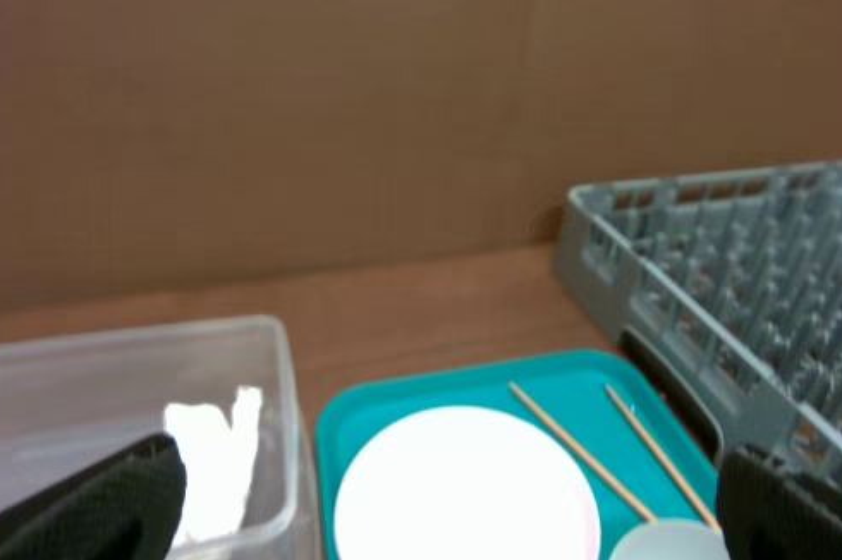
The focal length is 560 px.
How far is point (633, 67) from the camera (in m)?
0.653
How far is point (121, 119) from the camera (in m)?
0.513
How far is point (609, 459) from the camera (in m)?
0.463
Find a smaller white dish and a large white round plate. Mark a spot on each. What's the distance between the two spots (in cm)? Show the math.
Smaller white dish: pixel (671, 547), depth: about 37.2 cm
Large white round plate: pixel (464, 495), depth: about 42.3 cm
Gap in the image plane: about 13.8 cm
Depth gap = 42.3 - 37.2 = 5.1 cm
Distance = sqrt(gap in the image plane^2 + depth gap^2) = sqrt(13.8^2 + 5.1^2) = 14.7 cm
